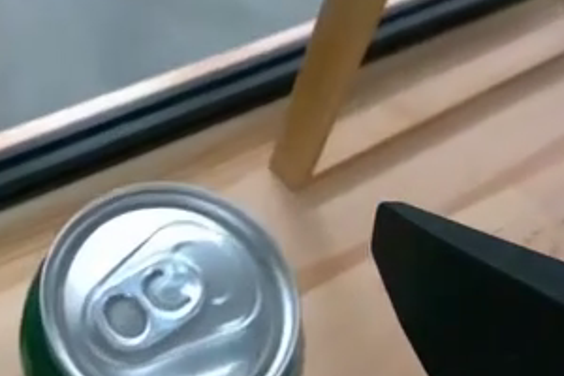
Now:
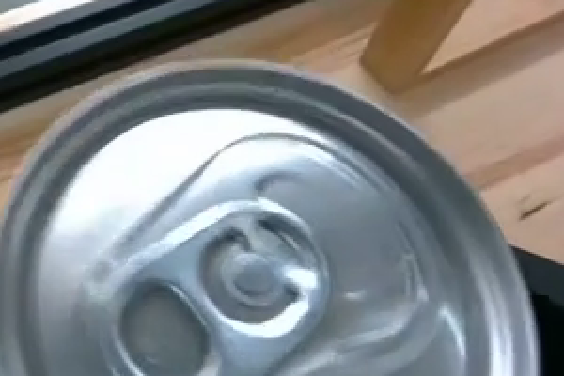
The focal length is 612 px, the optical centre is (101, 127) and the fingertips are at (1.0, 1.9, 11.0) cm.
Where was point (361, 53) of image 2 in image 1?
[269, 160]
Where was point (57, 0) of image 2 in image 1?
[42, 126]
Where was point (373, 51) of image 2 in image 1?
[276, 159]
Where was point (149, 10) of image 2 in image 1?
[115, 128]
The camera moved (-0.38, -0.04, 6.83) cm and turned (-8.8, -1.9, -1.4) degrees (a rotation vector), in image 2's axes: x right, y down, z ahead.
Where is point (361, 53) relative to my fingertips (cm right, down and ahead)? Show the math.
Same point in image 1: (269, 160)
Lens distortion: small
Without the rotation = (269, 160) rotated by (8.8, 1.9, 1.4) degrees = (292, 70)
Shift in x = 292 - 361 = -69 px
Pixels from centre = 292 - 101 = 191 px
Depth = (focal length * move right - pixels from centre * move ahead) / shift = (612 * (-0.38) - 191 * 6.83) / (-69) = (-232.56 - 1304.53) / (-69) = -1537.09 / (-69) = 22.3 cm
Right of the camera = (x - centre x) * depth / focal length = (361 - 101) * 22.3 / 612 = 9.5 cm
Down from the camera = (y - centre y) * depth / focal length = (53 - 127) * 22.3 / 612 = -2.7 cm
From the fingertips = (right, down, depth) - fingertips = (9.5, -2.7, 22.3) - (1.0, 1.9, 11.0) = (8.5, -4.6, 11.3) cm
Between the fingers? no
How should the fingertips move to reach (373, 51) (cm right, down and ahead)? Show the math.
Same point in image 1: (276, 159)
Lens distortion: small
Without the rotation = (276, 159) rotated by (8.8, 1.9, 1.4) degrees = (299, 69)
Shift in x = 299 - 373 = -74 px
Pixels from centre = 299 - 101 = 198 px
Depth = (focal length * move right - pixels from centre * move ahead) / shift = (612 * (-0.38) - 198 * 6.83) / (-74) = (-232.56 - 1352.34) / (-74) = -1584.9 / (-74) = 21.4 cm
Right of the camera = (x - centre x) * depth / focal length = (373 - 101) * 21.4 / 612 = 9.5 cm
Down from the camera = (y - centre y) * depth / focal length = (51 - 127) * 21.4 / 612 = -2.7 cm
From the fingertips = (right, down, depth) - fingertips = (9.5, -2.7, 21.4) - (1.0, 1.9, 11.0) = (8.5, -4.6, 10.4) cm
Between the fingers? no
